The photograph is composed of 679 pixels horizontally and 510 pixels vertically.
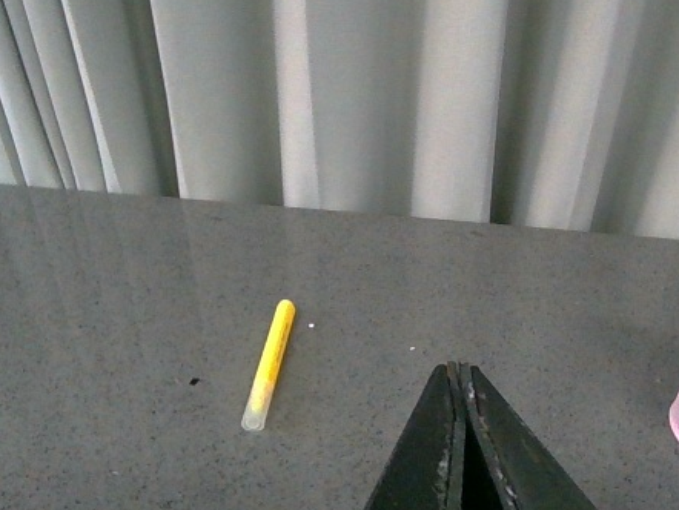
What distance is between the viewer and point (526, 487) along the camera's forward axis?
68mm

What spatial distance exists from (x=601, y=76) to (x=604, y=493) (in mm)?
377

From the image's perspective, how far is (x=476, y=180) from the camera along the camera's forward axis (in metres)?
0.64

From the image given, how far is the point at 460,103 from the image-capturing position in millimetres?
596

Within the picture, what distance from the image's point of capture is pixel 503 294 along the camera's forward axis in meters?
0.55

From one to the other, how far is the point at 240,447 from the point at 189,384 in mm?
74

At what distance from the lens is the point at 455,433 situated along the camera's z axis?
7.9cm

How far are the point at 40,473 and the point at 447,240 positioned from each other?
416 mm

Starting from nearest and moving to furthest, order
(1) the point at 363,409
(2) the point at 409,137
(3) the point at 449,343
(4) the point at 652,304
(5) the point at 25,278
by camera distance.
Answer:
1. (1) the point at 363,409
2. (3) the point at 449,343
3. (4) the point at 652,304
4. (5) the point at 25,278
5. (2) the point at 409,137

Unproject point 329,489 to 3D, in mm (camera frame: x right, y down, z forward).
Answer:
(-6, 143, 374)

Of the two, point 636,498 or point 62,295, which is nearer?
point 636,498

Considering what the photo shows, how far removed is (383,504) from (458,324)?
0.46m

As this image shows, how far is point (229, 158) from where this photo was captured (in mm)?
696

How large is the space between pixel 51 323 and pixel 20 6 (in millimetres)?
311

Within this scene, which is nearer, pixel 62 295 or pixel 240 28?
pixel 62 295

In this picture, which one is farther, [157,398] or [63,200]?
[63,200]

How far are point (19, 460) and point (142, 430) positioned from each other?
0.07 metres

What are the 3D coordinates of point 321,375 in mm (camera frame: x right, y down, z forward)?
(-13, 90, 462)

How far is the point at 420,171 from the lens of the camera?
66.1cm

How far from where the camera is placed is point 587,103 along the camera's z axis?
0.57 meters

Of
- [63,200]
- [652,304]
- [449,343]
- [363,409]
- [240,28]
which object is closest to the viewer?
[363,409]

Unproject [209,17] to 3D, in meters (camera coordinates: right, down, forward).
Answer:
(-0.123, -0.228, 0.600)

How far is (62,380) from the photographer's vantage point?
46.3 centimetres
